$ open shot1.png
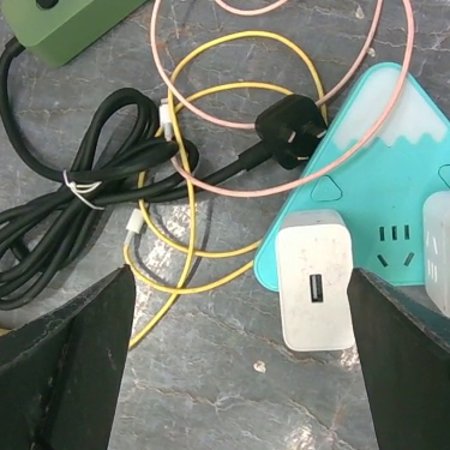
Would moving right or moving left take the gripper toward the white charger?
right

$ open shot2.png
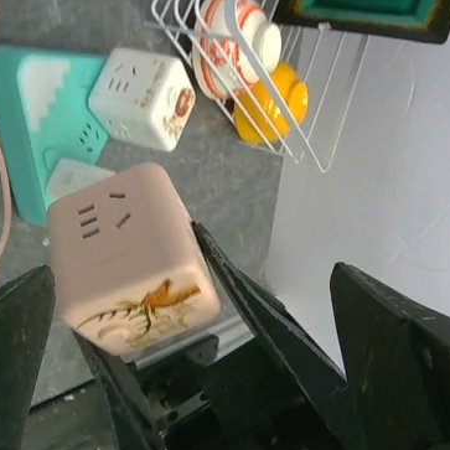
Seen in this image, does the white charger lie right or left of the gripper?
left

